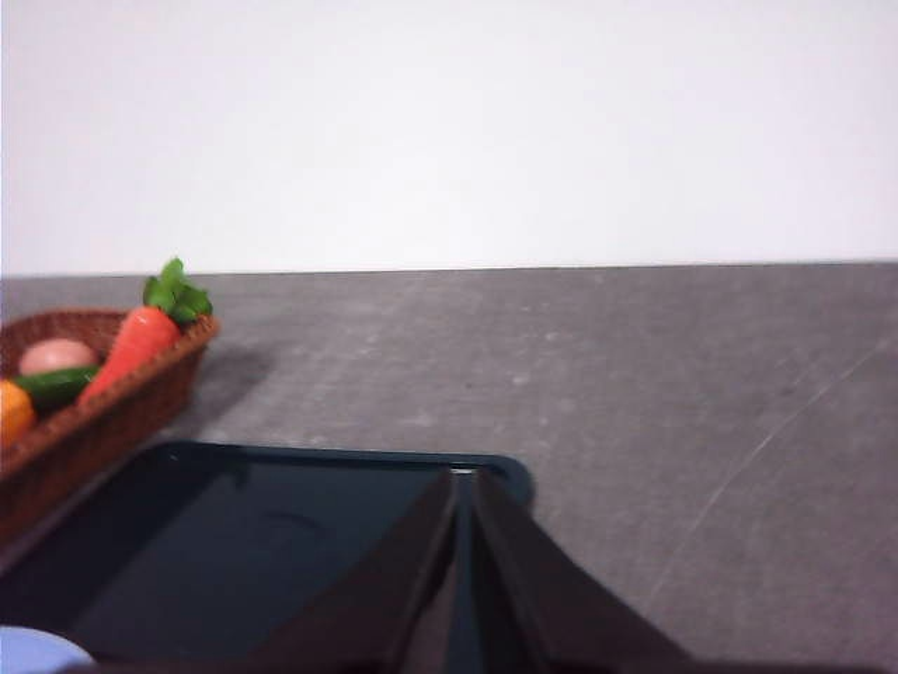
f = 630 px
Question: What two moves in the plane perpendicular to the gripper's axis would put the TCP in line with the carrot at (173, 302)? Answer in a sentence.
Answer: In the tool frame, pointing the fingers straight at the carrot at (173, 302) calls for a shift of 22.0 cm to the left and 8.1 cm down.

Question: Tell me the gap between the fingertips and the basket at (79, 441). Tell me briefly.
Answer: 35.0 cm from the fingertips.

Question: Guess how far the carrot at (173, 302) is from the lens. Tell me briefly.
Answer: Roughly 48.7 cm.

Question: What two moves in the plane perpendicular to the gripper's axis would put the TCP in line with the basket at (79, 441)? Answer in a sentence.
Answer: It's 23.0 cm to the left and 12.7 cm down in the gripper's frame.

